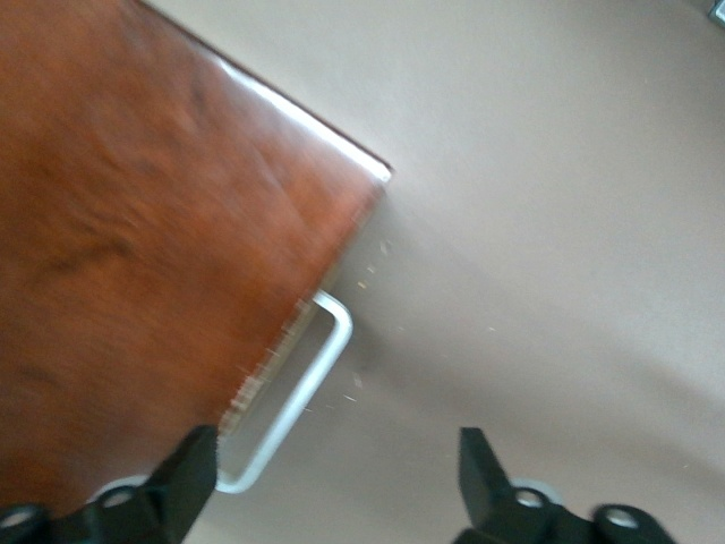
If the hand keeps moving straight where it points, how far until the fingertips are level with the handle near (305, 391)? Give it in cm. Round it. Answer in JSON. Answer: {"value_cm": 18}
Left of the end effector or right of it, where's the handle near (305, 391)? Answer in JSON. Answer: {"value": "left"}
